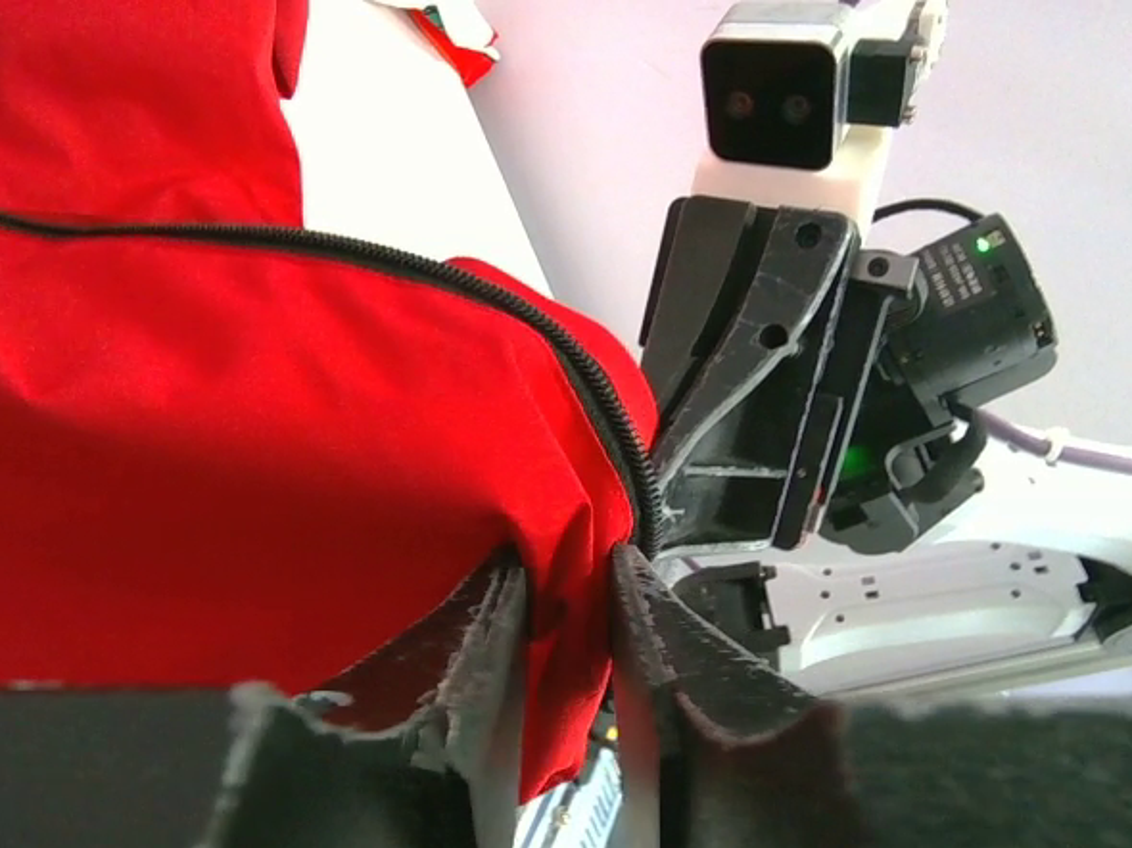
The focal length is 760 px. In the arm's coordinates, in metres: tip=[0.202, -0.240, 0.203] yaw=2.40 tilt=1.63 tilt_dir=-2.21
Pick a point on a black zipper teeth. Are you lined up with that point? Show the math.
Black zipper teeth: pixel (603, 407)
Going straight down, the gripper lands at: (569, 559)
Offset right in the image ≈ -0.015 m (as if seen from straight overhead; perspective puts the point's pixel right of the landing spot)
Offset up in the image ≈ 0.022 m
Image right, in the arm's axes = (cos(yaw), sin(yaw)) = (cos(2.40), sin(2.40)) = (-0.737, 0.675)
Image up, in the arm's axes = (-sin(yaw), cos(yaw)) = (-0.675, -0.737)
Move = offset right × image right + offset up × image up = -0.015 × (-0.737, 0.675) + 0.022 × (-0.675, -0.737) = (-0.004, -0.026) m
Goal = tip + move = (0.202, -0.240) + (-0.004, -0.026) = (0.198, -0.266) m
Distance to move = √((-0.004)² + (-0.026)²) = 0.026 m
Lined up (within 0.02 m)? 0.026 ≥ 0.02, so no
